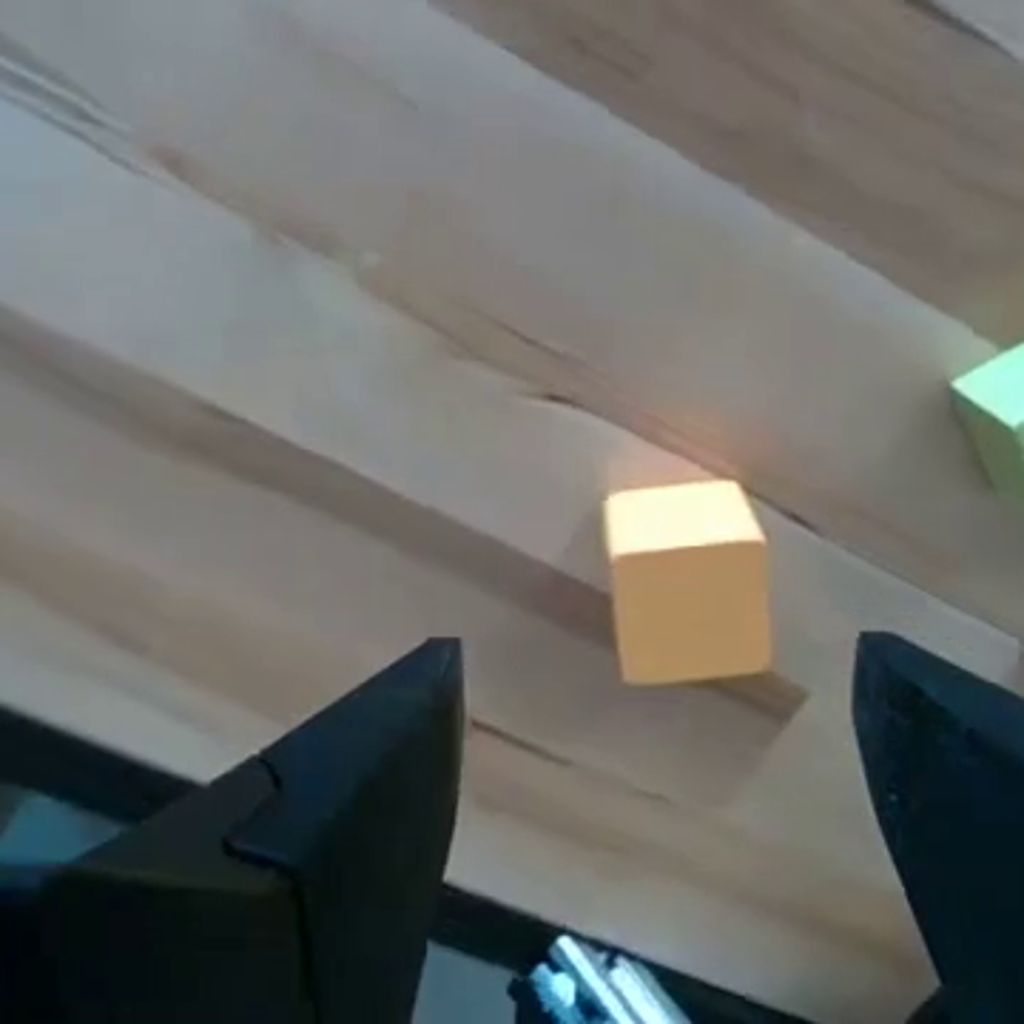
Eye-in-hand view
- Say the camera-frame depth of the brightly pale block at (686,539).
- 174 mm or so.
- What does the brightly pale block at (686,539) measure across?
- 29 mm
